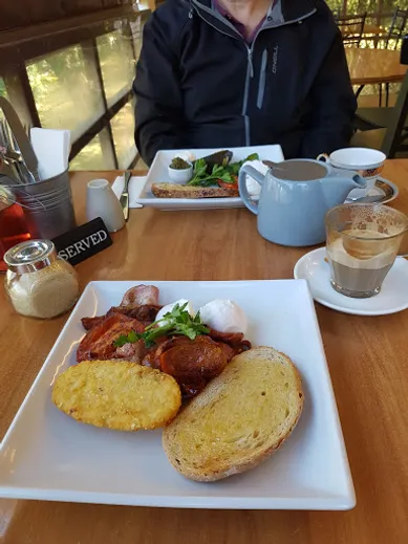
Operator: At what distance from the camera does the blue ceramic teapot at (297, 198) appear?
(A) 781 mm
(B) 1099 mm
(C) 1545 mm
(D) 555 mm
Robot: A
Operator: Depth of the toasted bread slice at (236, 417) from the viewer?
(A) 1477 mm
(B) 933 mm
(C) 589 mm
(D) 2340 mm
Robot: C
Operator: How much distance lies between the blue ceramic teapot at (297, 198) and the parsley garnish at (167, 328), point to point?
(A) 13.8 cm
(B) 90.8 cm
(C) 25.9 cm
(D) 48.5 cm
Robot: C
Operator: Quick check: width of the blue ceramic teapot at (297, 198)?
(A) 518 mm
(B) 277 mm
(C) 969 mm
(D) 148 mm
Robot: D
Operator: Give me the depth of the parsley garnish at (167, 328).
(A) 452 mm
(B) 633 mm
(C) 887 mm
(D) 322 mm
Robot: B
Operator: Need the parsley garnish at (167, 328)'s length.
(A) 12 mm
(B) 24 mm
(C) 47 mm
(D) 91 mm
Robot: D
